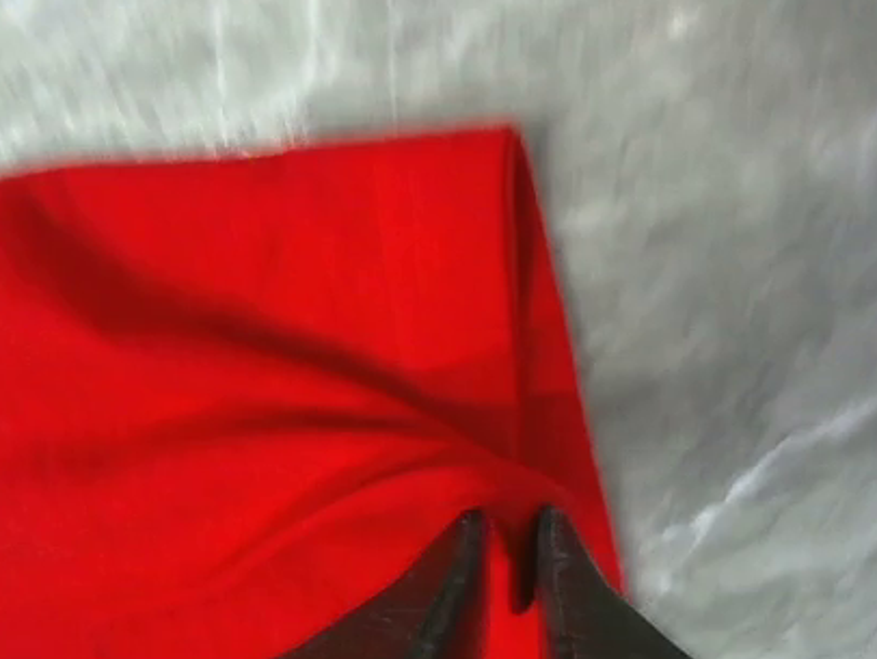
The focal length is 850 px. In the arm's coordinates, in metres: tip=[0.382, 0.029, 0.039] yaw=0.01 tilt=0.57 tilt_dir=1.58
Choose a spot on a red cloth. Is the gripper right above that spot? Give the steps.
Red cloth: at (163, 409)
Where the gripper would land: (516, 485)
Error right in the image ≈ -0.070 m
Error up in the image ≈ 0.016 m
Image right, in the arm's axes = (cos(yaw), sin(yaw)) = (cos(0.01), sin(0.01)) = (1.000, 0.010)
Image up, in the arm's axes = (-sin(yaw), cos(yaw)) = (-0.010, 1.000)
Move = error right × image right + error up × image up = -0.070 × (1.000, 0.010) + 0.016 × (-0.010, 1.000) = (-0.070, 0.015) m
Goal = tip + move = (0.382, 0.029) + (-0.070, 0.015) = (0.312, 0.044) m
Distance to move = √((-0.070)² + 0.015²) = 0.072 m
Lined up (within 0.02 m)? 0.072 ≥ 0.02, so no
